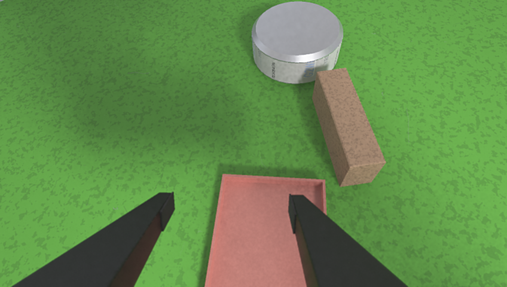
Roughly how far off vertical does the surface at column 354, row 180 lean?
0°
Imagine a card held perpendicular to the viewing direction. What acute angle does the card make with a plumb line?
59°
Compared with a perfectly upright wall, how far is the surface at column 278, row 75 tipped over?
0°
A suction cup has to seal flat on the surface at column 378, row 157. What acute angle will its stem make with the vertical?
0°
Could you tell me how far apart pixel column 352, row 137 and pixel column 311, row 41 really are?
0.10 m
